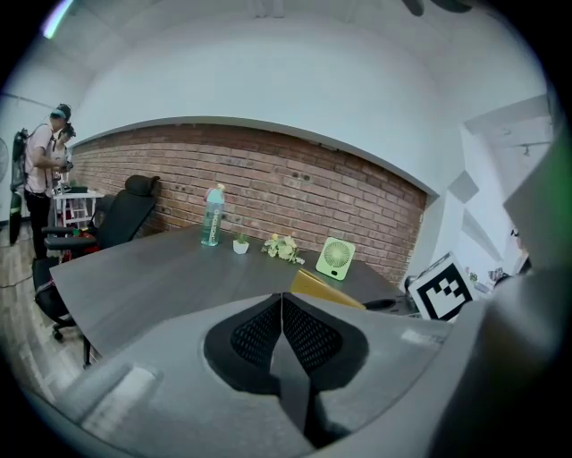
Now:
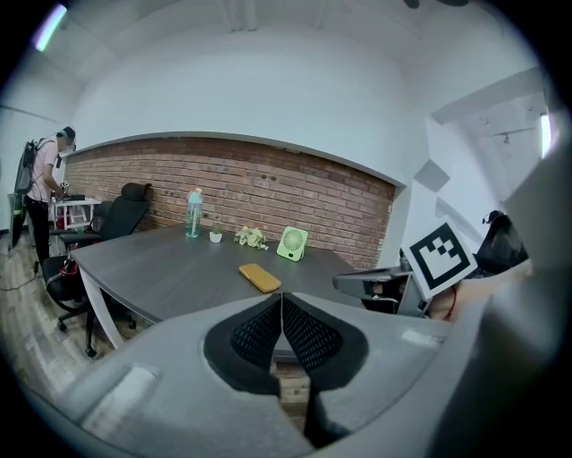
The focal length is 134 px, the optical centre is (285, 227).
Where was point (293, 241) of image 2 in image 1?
[337, 256]
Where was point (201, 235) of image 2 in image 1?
[221, 243]
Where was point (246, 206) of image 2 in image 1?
[272, 208]
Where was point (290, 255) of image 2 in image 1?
[334, 273]
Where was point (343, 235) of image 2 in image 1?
[376, 245]
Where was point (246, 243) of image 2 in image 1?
[277, 255]
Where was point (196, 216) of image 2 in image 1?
[216, 220]
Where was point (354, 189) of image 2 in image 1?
[390, 195]
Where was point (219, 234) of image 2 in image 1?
[245, 244]
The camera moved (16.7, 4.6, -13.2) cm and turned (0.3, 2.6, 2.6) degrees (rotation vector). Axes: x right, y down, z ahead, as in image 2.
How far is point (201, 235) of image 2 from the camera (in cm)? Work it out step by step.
In image 1: (221, 243)
Lens distortion: too large to triangulate
Depth by eye ≈ 74.6 cm
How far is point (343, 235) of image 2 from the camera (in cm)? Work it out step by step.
In image 1: (376, 245)
Lens distortion: too large to triangulate
Depth by eye ≈ 105.7 cm
